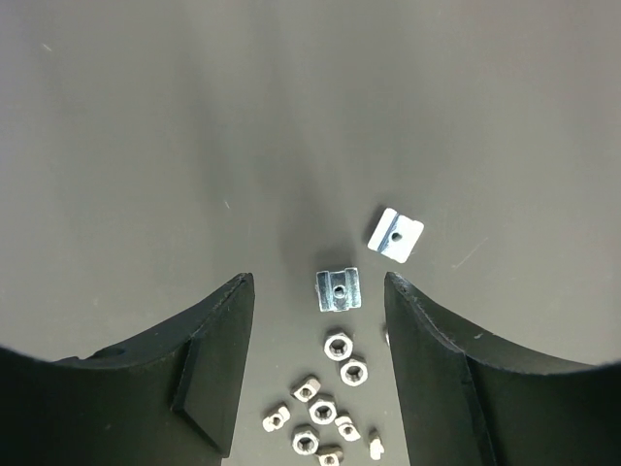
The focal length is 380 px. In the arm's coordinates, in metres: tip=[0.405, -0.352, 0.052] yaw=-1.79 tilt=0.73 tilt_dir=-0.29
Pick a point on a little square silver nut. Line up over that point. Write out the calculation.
Little square silver nut: pixel (337, 286)
Going straight down, the gripper lands at: (314, 265)
Offset right in the image ≈ 0.010 m
Offset up in the image ≈ -0.009 m
Image right, in the arm's axes = (cos(yaw), sin(yaw)) = (cos(-1.79), sin(-1.79)) = (-0.217, -0.976)
Image up, in the arm's axes = (-sin(yaw), cos(yaw)) = (0.976, -0.217)
Move = offset right × image right + offset up × image up = 0.010 × (-0.217, -0.976) + (-0.009) × (0.976, -0.217) = (-0.011, -0.008) m
Target = tip + move = (0.405, -0.352) + (-0.011, -0.008) = (0.394, -0.360) m
Length of the move = √((-0.011)² + (-0.008)²) = 0.014 m
Lined up to begin with (within 0.02 m)? 0.014 < 0.02, so yes
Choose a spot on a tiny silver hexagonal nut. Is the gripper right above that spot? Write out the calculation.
Tiny silver hexagonal nut: pixel (305, 441)
Going straight down, the gripper lands at: (314, 265)
Offset right in the image ≈ -0.006 m
Offset up in the image ≈ -0.094 m
Image right, in the arm's axes = (cos(yaw), sin(yaw)) = (cos(-1.79), sin(-1.79)) = (-0.217, -0.976)
Image up, in the arm's axes = (-sin(yaw), cos(yaw)) = (0.976, -0.217)
Move = offset right × image right + offset up × image up = -0.006 × (-0.217, -0.976) + (-0.094) × (0.976, -0.217) = (-0.090, 0.026) m
Target = tip + move = (0.405, -0.352) + (-0.090, 0.026) = (0.315, -0.326) m
Length of the move = √((-0.090)² + 0.026²) = 0.094 m
Lined up (within 0.02 m)? 0.094 ≥ 0.02, so no
